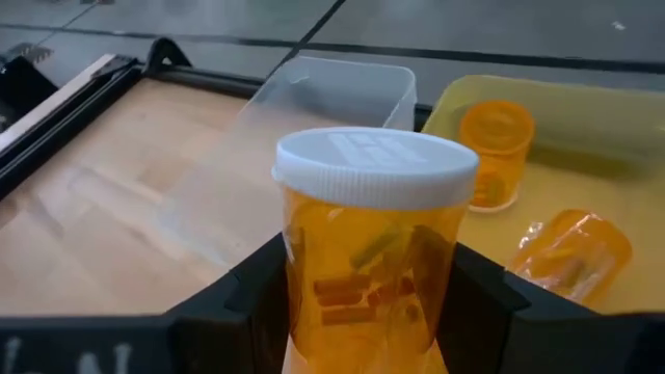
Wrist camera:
1. quick check: the spot at (624, 306) or the translucent orange plastic bottle at (369, 261) closer to cam?
The translucent orange plastic bottle at (369, 261).
2. Would you say the spot at (78, 300) is behind the spot at (339, 320), depth-wise, from the camera's view?
Yes.
3. Which one is farther, camera-wise: the spot at (454, 17) or the spot at (156, 291)?
The spot at (454, 17).
4. distance camera the spot at (194, 240)
11.7 inches.
5. Range to the spot at (513, 37)?
55.4 inches.
6. How far is the translucent orange plastic bottle at (369, 261) located from the spot at (339, 320)?
0.6 inches.
